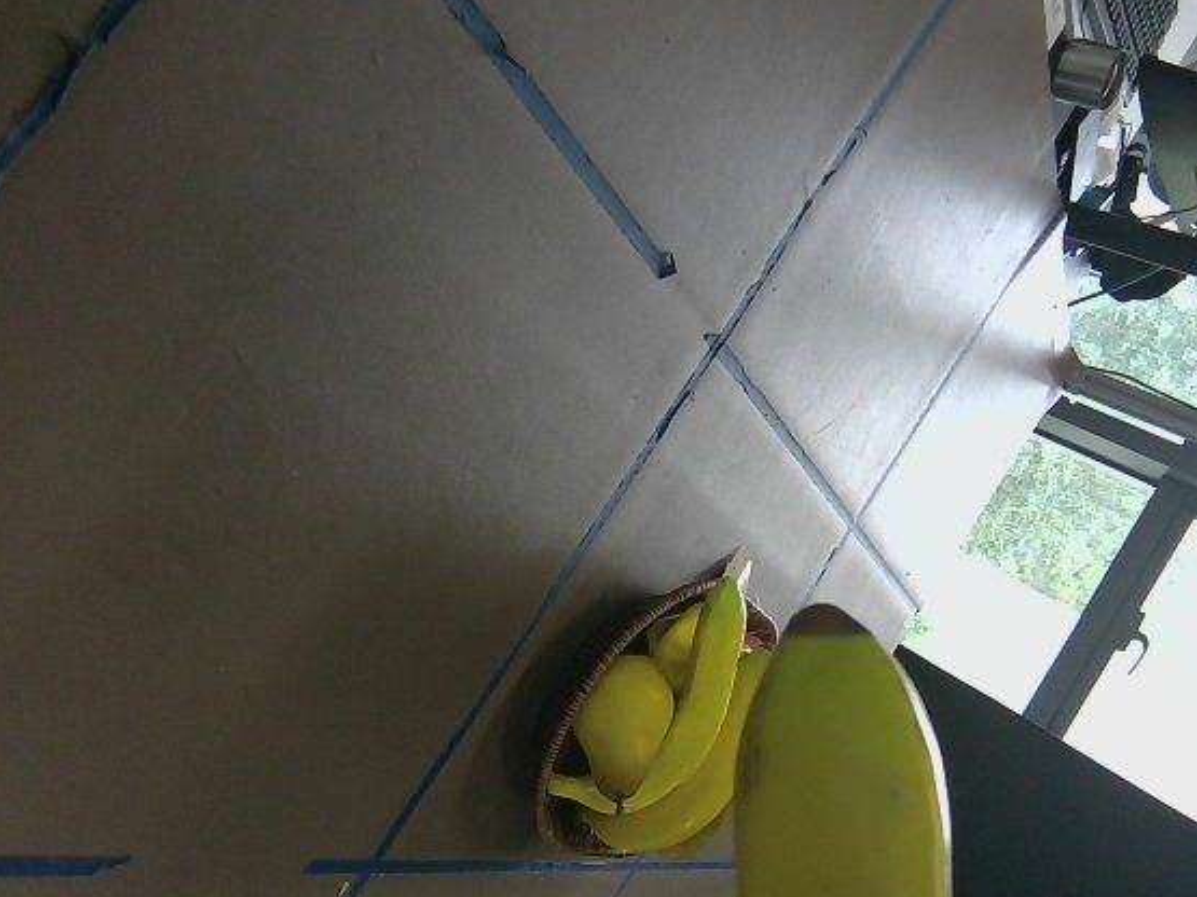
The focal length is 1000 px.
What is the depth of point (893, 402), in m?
0.94
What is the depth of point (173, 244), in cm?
35.0
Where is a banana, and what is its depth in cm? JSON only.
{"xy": [844, 857], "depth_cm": 13.4}
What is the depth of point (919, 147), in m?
0.75
